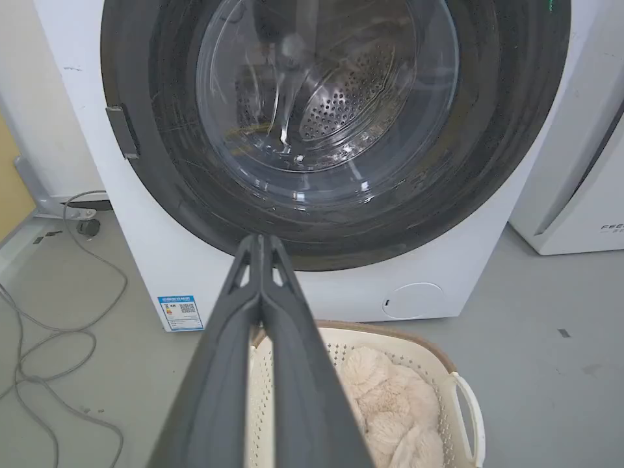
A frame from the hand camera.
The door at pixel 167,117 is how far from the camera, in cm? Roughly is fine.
The depth is 35 centimetres.
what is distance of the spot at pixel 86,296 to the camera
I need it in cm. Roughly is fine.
About 74 centimetres from the camera.
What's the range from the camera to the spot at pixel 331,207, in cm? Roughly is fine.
Around 48 centimetres.
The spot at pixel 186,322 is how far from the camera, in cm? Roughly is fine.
Around 62 centimetres.
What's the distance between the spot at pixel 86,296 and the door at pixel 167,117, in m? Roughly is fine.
Somewhere around 0.64 metres.
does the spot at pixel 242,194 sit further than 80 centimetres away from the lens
no
